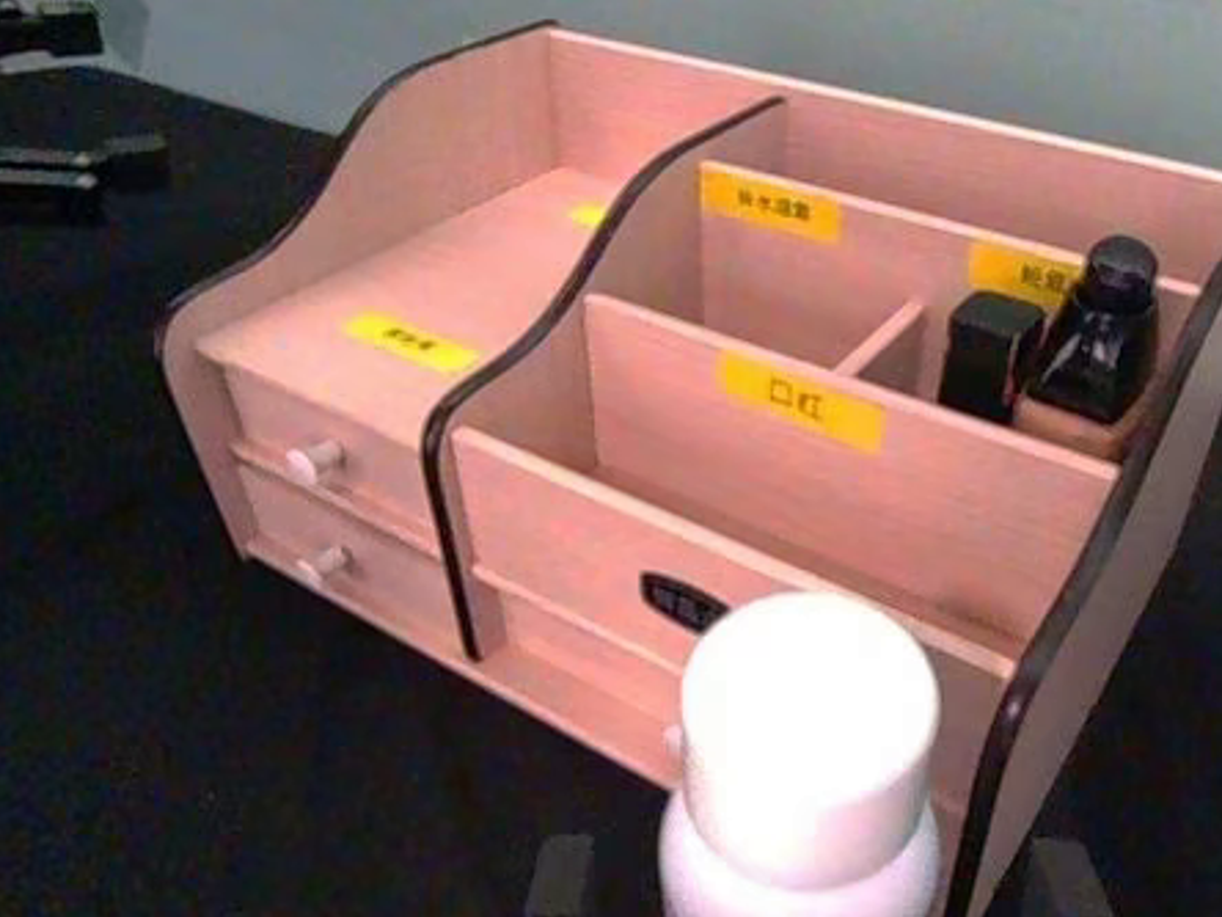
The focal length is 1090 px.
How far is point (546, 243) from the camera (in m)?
0.387
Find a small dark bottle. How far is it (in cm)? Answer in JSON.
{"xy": [1096, 353], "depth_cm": 25.8}
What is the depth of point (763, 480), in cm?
31.0
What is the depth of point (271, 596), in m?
0.364
